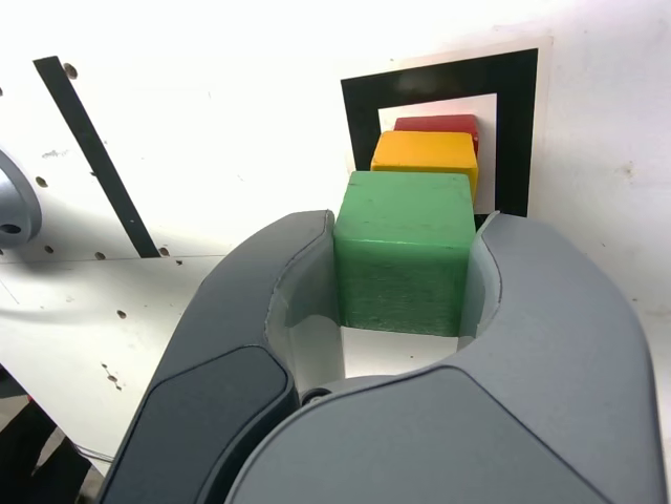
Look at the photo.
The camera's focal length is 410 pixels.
Query: How far off is the yellow cube @ (425, 152) from whoever took this picture? (in millimetres) Just the number.
Result: 170
Query: How far is the red cube @ (440, 123) to the yellow cube @ (425, 152)? (in millimetres) Just the number.
Result: 60
Query: Find the depth of the red cube @ (440, 123). (in millimetres) Just the number.
Result: 219
Query: From where the camera stands, is the green cube @ (404, 252) or the surface at (524, 318) closer?
Result: surface at (524, 318)
Query: The surface at (165, 417) and the surface at (534, 25): which one is nearer to the camera?
Result: surface at (165, 417)
Query: How far away does the surface at (634, 86) sit from the point where this was shot? (in millimetres) Just the number.
Result: 194
